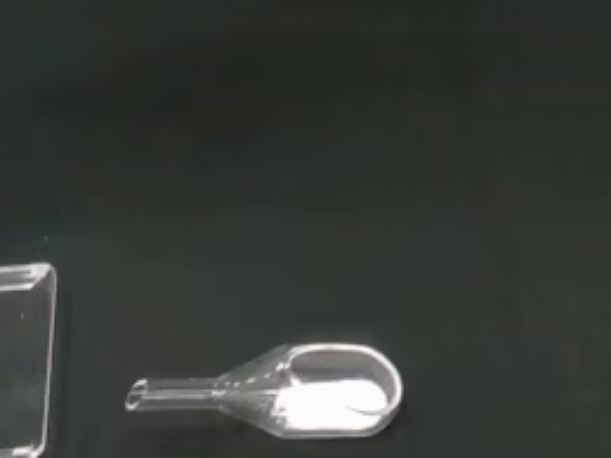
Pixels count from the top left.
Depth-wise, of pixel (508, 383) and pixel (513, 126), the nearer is pixel (508, 383).
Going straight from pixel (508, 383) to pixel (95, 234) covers 189 mm.
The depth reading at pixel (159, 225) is 635 mm.
